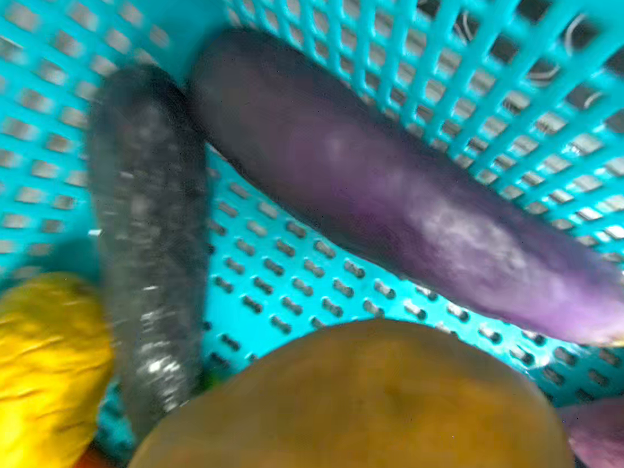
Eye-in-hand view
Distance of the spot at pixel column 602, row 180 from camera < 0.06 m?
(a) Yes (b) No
(b) No
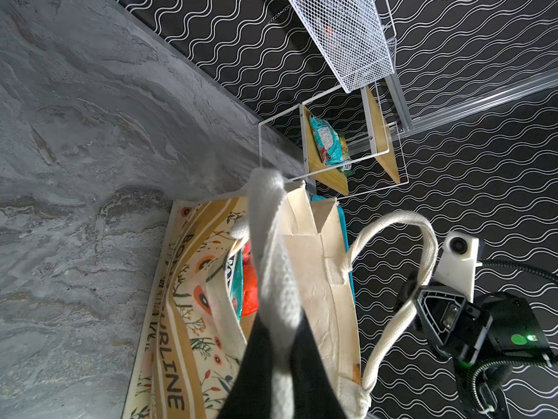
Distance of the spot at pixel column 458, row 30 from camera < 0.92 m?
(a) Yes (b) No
(a) Yes
